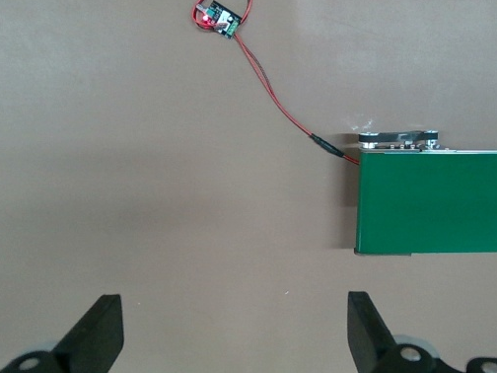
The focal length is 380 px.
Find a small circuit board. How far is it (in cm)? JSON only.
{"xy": [224, 19], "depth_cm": 55.1}
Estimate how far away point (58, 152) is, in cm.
59.6
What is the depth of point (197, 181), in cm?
60.6
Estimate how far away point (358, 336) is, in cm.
13.4
